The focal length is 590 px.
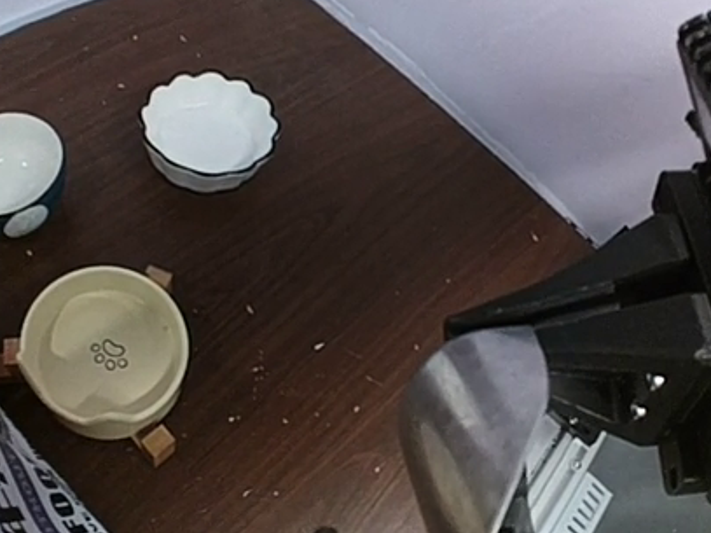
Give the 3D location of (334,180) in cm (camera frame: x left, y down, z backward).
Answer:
(2.3, -9.1, -61.9)

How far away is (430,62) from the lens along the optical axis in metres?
0.790

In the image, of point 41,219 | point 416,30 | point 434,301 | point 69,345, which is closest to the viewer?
point 69,345

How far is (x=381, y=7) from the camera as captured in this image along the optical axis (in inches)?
31.13

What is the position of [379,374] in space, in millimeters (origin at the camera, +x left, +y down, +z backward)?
(-21, 97, -520)

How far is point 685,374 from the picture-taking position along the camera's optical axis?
0.136 meters

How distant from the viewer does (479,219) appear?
25.98 inches

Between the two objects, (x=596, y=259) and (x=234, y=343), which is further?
(x=234, y=343)

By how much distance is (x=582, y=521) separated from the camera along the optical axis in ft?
1.628

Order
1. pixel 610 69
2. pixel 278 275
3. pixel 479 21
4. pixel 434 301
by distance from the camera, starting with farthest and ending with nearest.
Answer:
pixel 479 21 → pixel 610 69 → pixel 434 301 → pixel 278 275

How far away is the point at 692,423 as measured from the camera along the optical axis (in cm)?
15.6

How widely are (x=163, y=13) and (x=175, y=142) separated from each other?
0.771ft

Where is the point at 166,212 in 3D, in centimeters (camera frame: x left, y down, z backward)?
(17.8, -5.0, -53.4)

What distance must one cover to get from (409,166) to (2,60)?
0.492m

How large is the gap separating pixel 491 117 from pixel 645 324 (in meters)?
0.680

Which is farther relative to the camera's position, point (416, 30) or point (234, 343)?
point (416, 30)

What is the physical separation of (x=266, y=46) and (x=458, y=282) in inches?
14.90

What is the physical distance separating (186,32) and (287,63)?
0.442 feet

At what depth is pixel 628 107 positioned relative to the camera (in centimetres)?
64.0

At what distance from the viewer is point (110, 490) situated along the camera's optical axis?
1.303ft

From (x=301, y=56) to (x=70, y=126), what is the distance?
0.991ft

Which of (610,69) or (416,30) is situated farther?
(416,30)

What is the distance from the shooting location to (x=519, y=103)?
0.735 m
